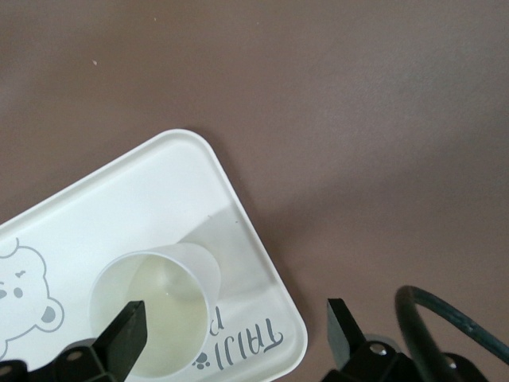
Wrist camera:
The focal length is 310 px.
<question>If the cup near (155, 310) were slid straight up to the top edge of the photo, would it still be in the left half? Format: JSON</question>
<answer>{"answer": "yes"}</answer>
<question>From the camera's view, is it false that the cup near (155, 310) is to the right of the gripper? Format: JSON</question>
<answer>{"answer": "yes"}</answer>
